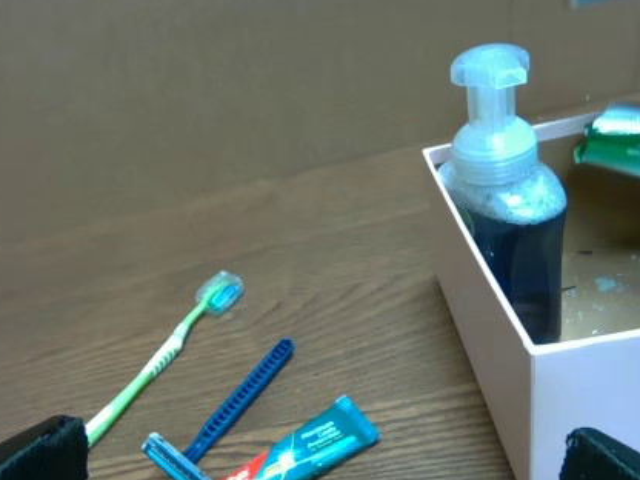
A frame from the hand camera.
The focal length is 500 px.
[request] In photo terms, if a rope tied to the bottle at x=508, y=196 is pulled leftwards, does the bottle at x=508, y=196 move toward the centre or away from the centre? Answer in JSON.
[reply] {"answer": "toward the centre"}
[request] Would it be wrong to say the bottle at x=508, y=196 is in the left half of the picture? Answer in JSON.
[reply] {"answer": "yes"}
